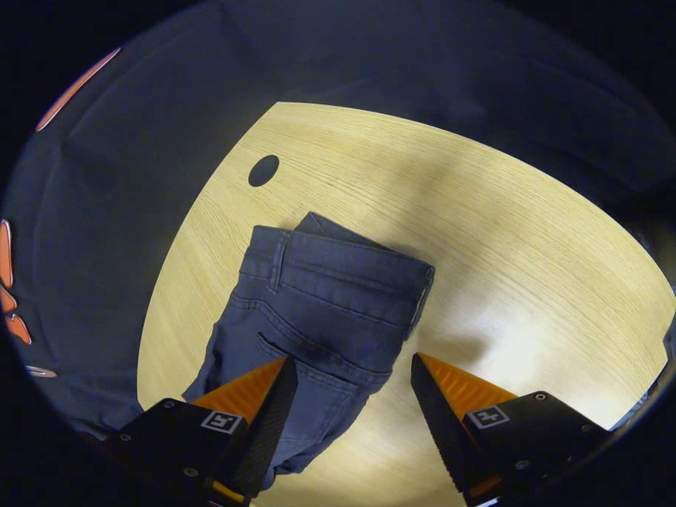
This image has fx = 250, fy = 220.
Let me know the depth of the waist at (352, 259).

Estimated at 0.197 metres.

Quick one: depth of the wooden table at (501, 233)?

0.168 metres or so.

Say which is nearer to the lens: point (361, 128) or point (498, 195).

Looks like point (498, 195).

Let me know the depth of point (399, 186).

Approximately 0.220 metres.

Give me the range from the camera to point (280, 120).

About 0.345 metres.

How far from the camera would you say point (481, 358) is?

Maybe 0.149 metres.

What's the depth of point (390, 165) in this frame?

Its depth is about 0.232 metres.

Report the depth value at point (363, 327).

About 0.185 metres from the camera.

